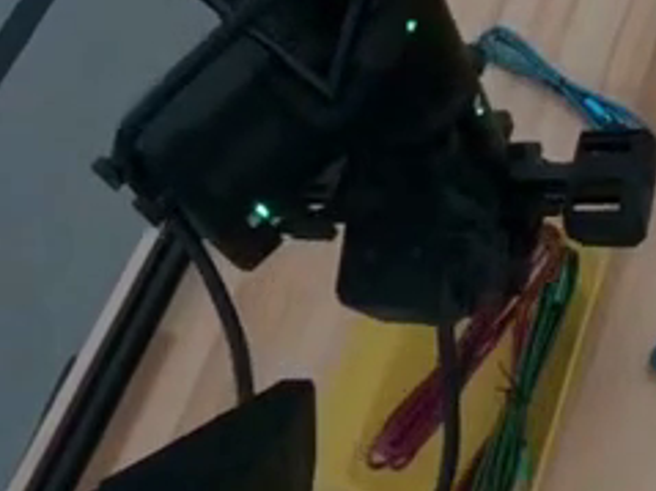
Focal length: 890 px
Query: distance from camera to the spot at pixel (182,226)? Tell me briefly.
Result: About 0.326m.
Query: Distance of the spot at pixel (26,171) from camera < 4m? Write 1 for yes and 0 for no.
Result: 1
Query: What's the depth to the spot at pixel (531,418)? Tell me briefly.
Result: Estimated at 0.521m.
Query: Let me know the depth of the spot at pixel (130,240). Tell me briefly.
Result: Maybe 1.699m.
